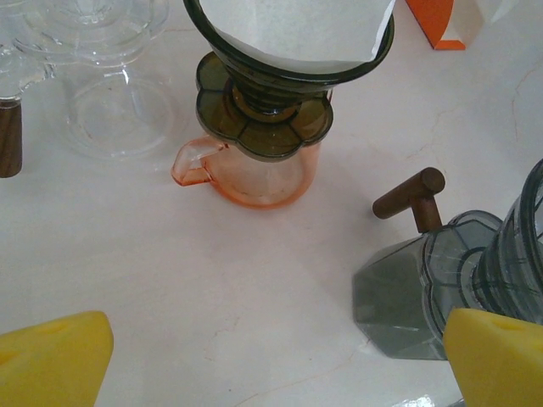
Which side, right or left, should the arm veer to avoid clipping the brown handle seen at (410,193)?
left
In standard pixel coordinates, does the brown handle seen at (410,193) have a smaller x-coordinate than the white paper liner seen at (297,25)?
no
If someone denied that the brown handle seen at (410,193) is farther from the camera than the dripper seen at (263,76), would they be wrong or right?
wrong
